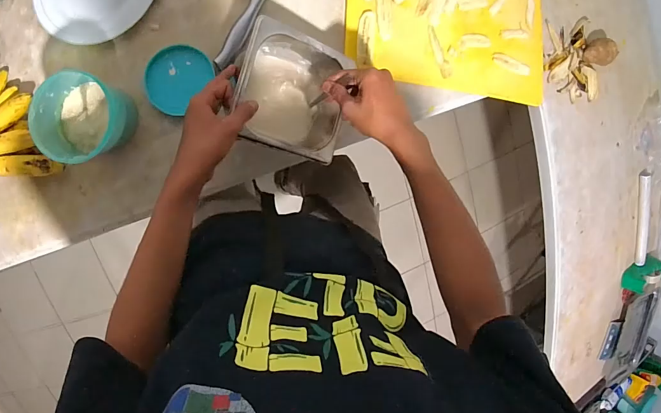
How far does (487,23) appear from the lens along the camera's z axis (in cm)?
64.7

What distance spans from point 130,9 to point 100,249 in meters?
1.012

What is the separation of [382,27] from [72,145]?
52.4cm

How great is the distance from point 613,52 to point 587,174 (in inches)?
12.23

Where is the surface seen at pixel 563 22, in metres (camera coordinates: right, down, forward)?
(0.577, -0.409, 0.728)

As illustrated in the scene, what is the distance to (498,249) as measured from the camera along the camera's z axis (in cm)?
161.3

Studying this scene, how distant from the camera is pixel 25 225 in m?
0.513

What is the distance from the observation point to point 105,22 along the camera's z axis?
0.473 m

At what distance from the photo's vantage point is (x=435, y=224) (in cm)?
44.5

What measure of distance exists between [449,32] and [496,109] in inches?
38.94

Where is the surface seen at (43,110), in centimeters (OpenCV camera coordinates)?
(-35.0, -11.5, 37.5)

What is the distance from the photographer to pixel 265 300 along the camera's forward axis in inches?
13.96

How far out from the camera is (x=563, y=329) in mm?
937

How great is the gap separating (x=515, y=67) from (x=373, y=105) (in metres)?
0.411

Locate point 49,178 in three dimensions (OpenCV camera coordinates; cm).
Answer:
(-45.1, -3.9, 51.1)

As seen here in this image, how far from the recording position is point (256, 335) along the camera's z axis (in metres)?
0.327

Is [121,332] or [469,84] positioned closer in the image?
[121,332]

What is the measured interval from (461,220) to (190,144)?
0.317 metres

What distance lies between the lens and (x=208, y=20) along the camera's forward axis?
21.31 inches
